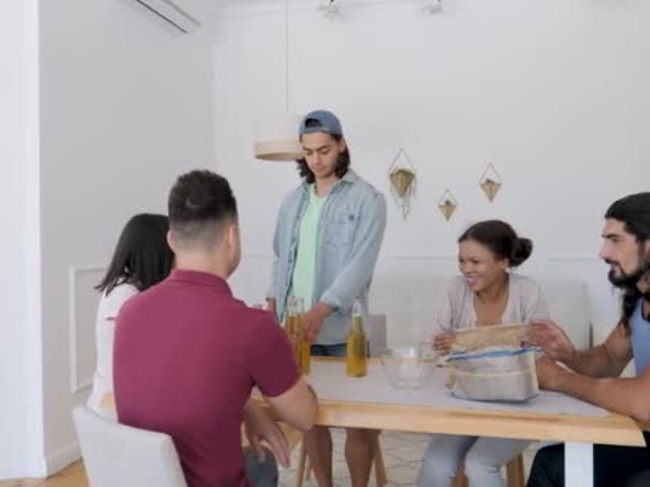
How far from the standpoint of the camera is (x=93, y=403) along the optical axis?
176cm

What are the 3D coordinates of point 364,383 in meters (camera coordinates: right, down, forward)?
(0.09, 0.34, 1.58)

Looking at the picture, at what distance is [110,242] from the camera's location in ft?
11.2

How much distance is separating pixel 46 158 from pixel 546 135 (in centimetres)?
295

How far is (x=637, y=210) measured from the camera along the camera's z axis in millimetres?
1612

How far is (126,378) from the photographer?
117cm

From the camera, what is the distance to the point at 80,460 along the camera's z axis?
3.05 m

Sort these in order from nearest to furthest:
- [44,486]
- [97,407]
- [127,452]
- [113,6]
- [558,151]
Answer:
[127,452] → [97,407] → [44,486] → [113,6] → [558,151]

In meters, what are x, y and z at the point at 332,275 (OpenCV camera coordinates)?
(0.03, 0.11, 2.23)

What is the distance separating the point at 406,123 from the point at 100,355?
10.1 feet

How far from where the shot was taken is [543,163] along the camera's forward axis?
4158 millimetres

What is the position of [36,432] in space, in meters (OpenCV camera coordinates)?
(-1.28, 0.84, 2.80)

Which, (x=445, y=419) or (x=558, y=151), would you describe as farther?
(x=558, y=151)

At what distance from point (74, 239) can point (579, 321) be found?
2.88m

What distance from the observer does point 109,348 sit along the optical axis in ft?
5.70

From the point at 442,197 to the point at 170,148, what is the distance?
1800 millimetres

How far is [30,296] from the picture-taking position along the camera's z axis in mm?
2814

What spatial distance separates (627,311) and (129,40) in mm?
3052

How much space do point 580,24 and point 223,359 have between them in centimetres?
376

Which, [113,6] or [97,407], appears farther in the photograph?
[113,6]

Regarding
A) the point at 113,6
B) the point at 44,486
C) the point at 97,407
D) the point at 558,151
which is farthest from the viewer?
the point at 558,151

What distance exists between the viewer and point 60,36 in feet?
9.77
